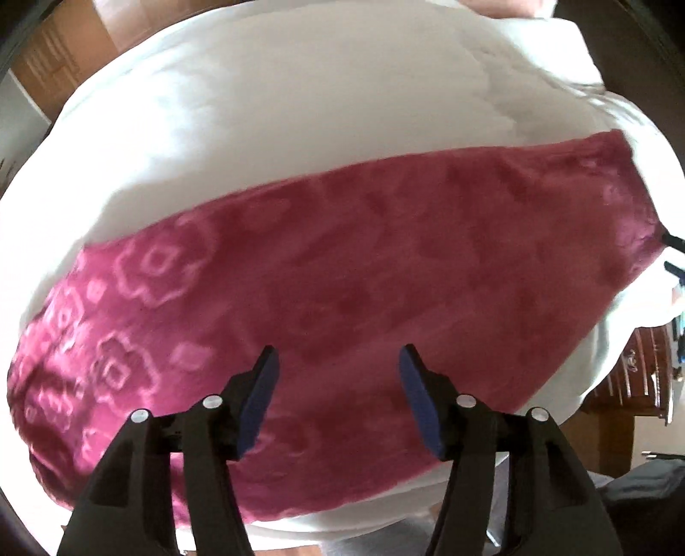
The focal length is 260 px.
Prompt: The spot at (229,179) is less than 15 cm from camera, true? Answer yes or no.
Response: no

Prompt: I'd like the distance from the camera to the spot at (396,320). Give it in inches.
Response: roughly 7.3 in

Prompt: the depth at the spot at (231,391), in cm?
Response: roughly 8.5 cm

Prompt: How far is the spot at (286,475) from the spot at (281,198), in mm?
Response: roughly 208 mm

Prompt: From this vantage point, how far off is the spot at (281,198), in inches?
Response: roughly 7.2 in

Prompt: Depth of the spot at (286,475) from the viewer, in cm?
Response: roughly 15.7 cm

